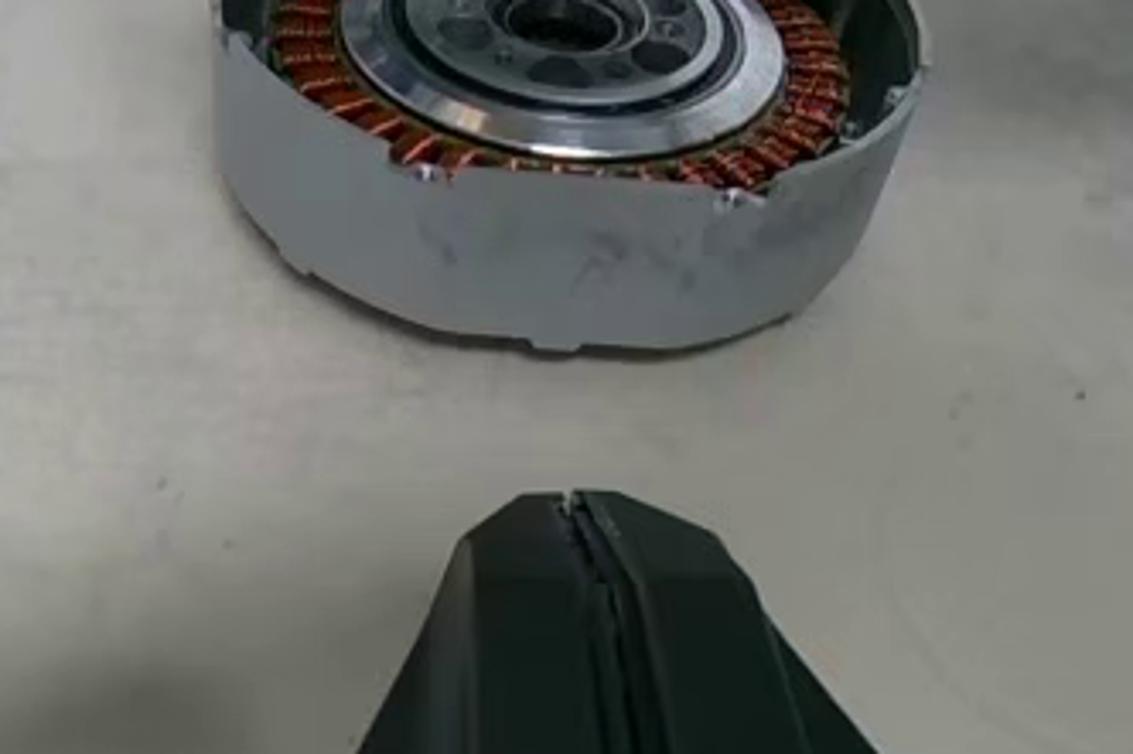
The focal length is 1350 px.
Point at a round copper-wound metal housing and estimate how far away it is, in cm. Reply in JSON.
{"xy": [561, 114], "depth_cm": 16.3}
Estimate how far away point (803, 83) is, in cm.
17.5
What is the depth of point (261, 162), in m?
0.166
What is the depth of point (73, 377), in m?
0.156
